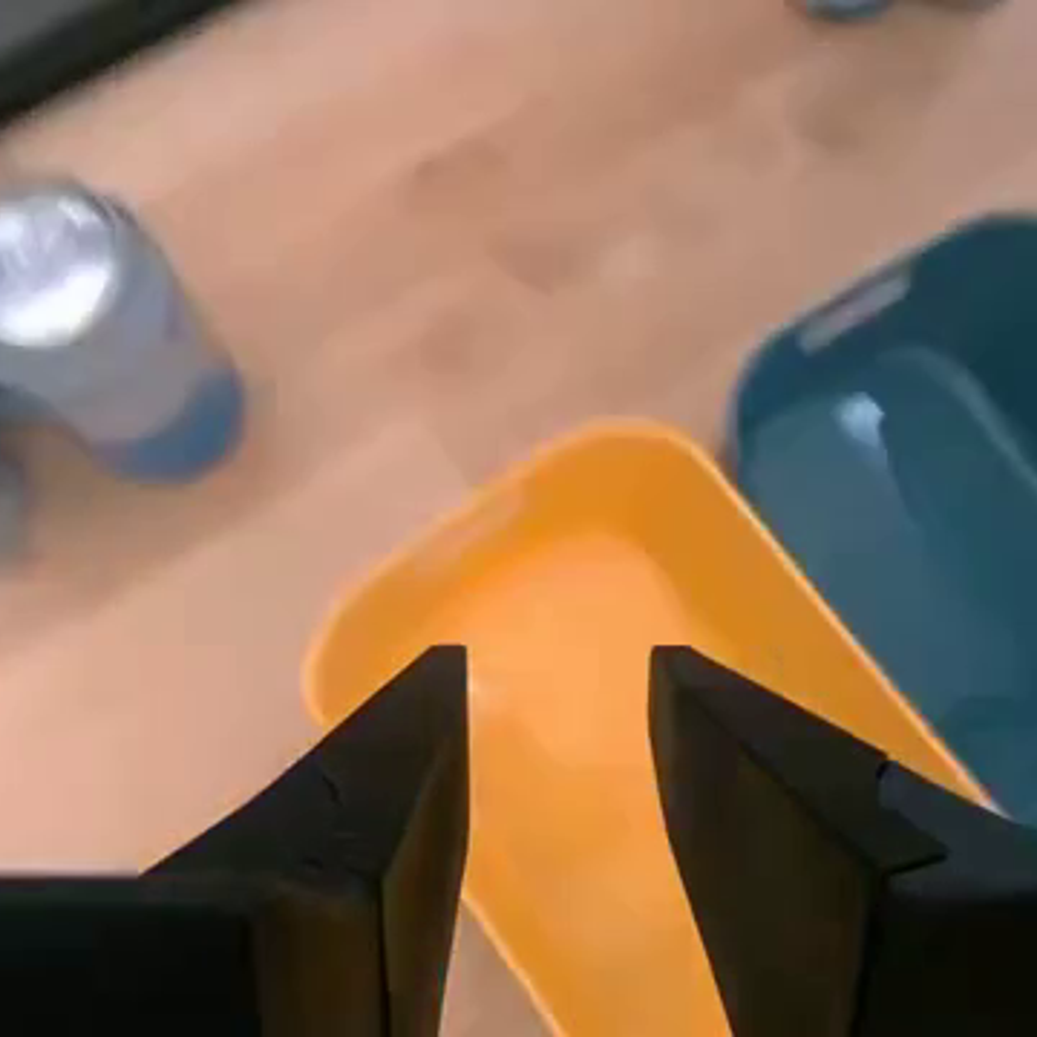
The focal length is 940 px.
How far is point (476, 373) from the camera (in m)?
0.380
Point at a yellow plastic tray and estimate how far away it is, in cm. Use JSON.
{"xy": [606, 560], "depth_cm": 36.0}
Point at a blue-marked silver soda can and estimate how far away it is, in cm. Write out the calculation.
Pixel: (53, 286)
Opposite edges: (8, 388), (176, 281)
Size in pixels = sqrt((176 - 8)^2 + (388 - 281)^2) = 199 px
Physical size ≈ 5.7 cm
Depth = focal length * physical size / size in pixels = 940 * 5.7 / 199 = 26.9 cm
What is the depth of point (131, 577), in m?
0.362
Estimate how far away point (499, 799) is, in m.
0.343
